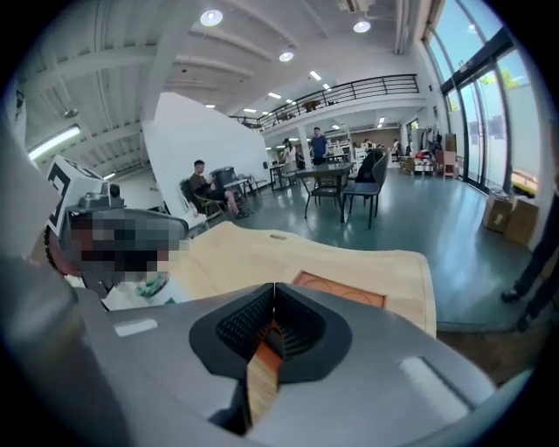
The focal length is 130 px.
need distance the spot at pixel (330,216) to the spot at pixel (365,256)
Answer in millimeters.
Roughly 1322 mm in a straight line.
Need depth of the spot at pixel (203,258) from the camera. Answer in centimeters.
Roughly 68.3 cm.
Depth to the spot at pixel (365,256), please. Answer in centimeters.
Depth: 45.0 cm.
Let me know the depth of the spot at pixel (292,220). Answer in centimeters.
I'd estimate 188.3 cm.
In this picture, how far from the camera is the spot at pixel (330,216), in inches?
It's about 67.2 in away.
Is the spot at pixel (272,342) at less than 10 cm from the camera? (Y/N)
N
